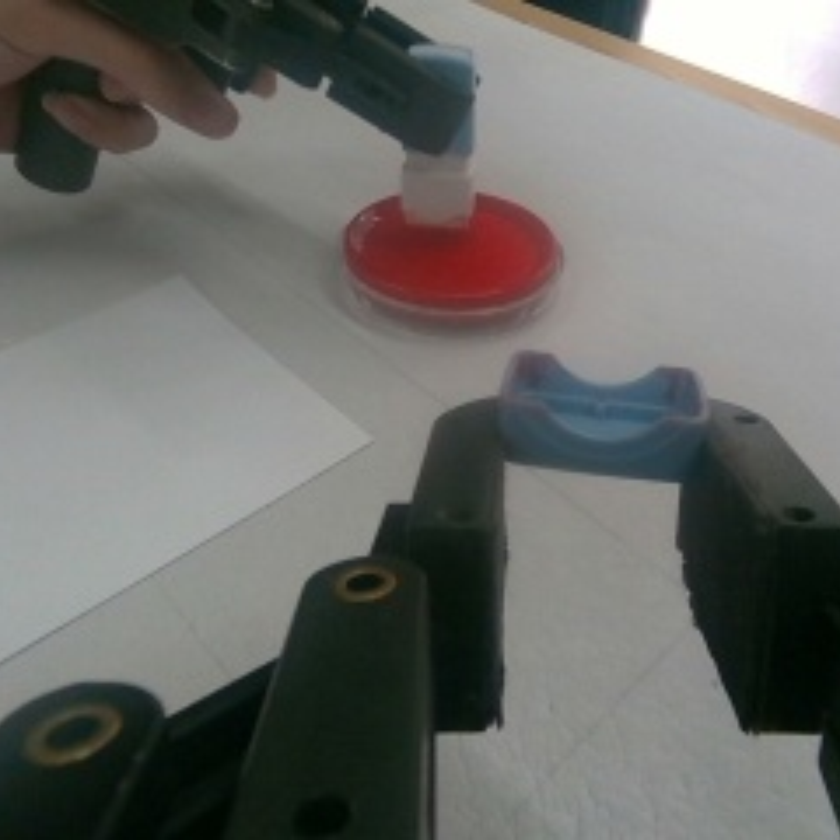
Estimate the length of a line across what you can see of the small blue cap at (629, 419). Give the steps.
True span ~ 2.2 cm
Edge pixels: (503, 405), (701, 428)
Span in pixels = sqrt((701 - 503)**2 + (428 - 405)**2) = 199 px
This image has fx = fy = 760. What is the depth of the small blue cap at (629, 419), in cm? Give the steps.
Distance from the camera = focal length * true span / span in pixels = 760 * 2.2 / 199 = 8.4 cm
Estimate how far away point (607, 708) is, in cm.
16.3
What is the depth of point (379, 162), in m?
0.342
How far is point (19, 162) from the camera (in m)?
0.257
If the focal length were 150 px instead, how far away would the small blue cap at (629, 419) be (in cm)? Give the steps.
Distance from the camera = focal length * true span / span in pixels = 150 * 2.2 / 199 = 1.7 cm
